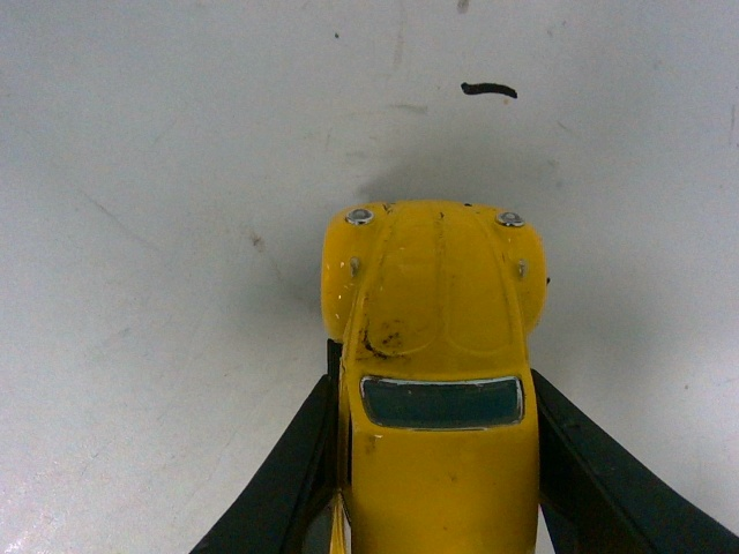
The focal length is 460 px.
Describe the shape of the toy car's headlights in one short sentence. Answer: The headlights are round.
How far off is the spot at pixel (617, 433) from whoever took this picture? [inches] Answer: 5 inches
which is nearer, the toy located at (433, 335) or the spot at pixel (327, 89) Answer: The toy located at (433, 335)
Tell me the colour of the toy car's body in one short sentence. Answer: The toy car's body is yellow.
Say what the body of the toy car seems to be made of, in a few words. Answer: Painted metal, it seems
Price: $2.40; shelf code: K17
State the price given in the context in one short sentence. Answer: The price is $2.40.
